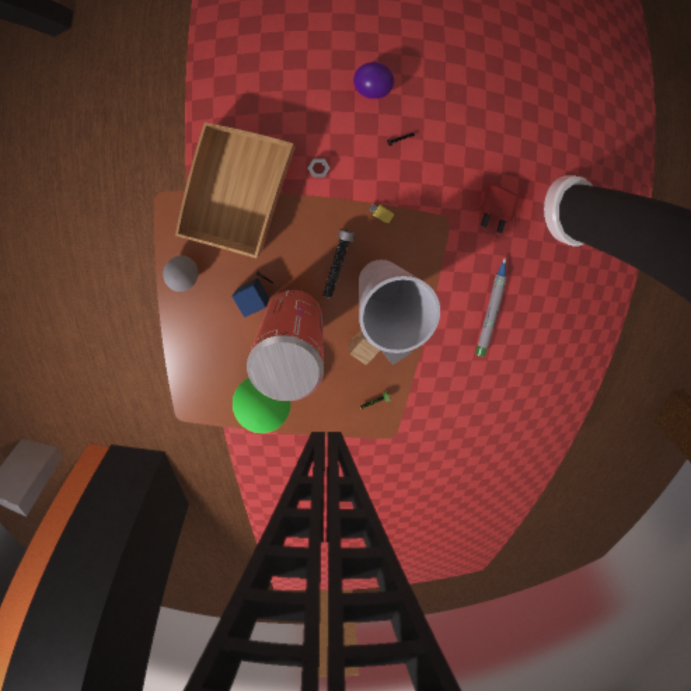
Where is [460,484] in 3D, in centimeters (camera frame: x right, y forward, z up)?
(21.9, 56.2, -26.2)

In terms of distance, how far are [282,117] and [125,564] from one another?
153.1cm

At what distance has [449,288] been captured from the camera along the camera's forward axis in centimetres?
37.6

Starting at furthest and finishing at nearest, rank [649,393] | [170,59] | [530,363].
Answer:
[649,393] > [170,59] > [530,363]

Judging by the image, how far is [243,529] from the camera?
1.827 metres

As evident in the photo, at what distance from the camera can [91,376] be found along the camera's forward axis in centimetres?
122.4

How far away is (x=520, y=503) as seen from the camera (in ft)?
2.086

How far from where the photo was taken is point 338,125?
0.282m

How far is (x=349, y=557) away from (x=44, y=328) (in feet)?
5.725

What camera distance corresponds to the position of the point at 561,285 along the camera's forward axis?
1.259 feet

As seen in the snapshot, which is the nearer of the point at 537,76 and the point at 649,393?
the point at 537,76

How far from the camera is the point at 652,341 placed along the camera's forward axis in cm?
138.8

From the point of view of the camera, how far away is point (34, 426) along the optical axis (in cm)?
136.6

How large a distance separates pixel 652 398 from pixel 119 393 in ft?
10.815

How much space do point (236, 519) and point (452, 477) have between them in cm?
171.1

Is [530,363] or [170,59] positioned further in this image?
[170,59]

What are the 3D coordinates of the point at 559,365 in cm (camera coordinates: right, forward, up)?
(34.1, 44.8, -3.3)
